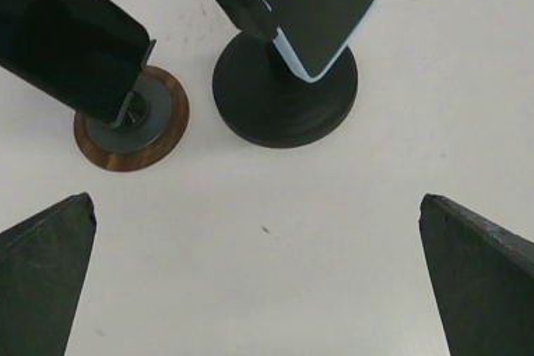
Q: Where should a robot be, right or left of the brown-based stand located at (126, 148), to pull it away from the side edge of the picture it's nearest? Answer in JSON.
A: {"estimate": "right"}
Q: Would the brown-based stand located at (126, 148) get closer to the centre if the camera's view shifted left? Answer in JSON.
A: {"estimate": "yes"}
